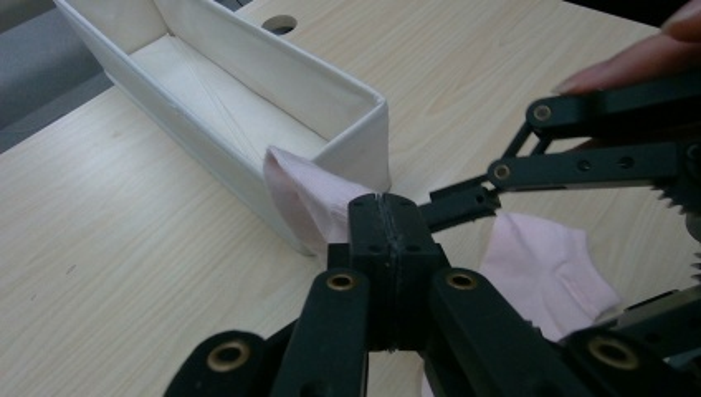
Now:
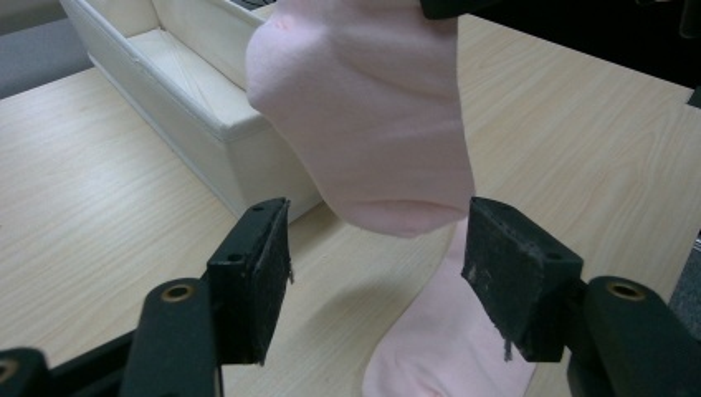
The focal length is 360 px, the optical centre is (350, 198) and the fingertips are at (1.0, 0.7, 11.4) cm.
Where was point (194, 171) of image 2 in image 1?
[235, 194]
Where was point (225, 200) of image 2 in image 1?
[269, 222]
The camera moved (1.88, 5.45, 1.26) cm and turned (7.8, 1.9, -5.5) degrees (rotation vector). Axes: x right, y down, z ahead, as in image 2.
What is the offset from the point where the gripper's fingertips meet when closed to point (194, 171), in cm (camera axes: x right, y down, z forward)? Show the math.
Same point in image 1: (235, 194)
Lens distortion: small
Corrected for the turn = (235, 194) rotated by (-7.8, -1.9, 5.5) degrees = (220, 232)
Disparity in y = 232 − 171 = 61 px
Pixels from centre = 232 − 198 = 34 px
Depth = (focal length × move down − pixels from centre × move ahead) / disparity = (360 × 5.45 − 34 × 1.26) / 61 = (1962 − 42.84) / 61 = 1919.16 / 61 = 31.5 cm
Right of the camera = (x − centre x) × depth / focal length = (194 − 350) × 31.5 / 360 = -13.7 cm
Down from the camera = (y − centre y) × depth / focal length = (171 − 198) × 31.5 / 360 = -2.4 cm
Offset = (right, down, depth) − fingertips = (-13.7, -2.4, 31.5) − (1.0, 0.7, 11.4) = (-14.7, -3.1, 20.1) cm
Between the fingers? no
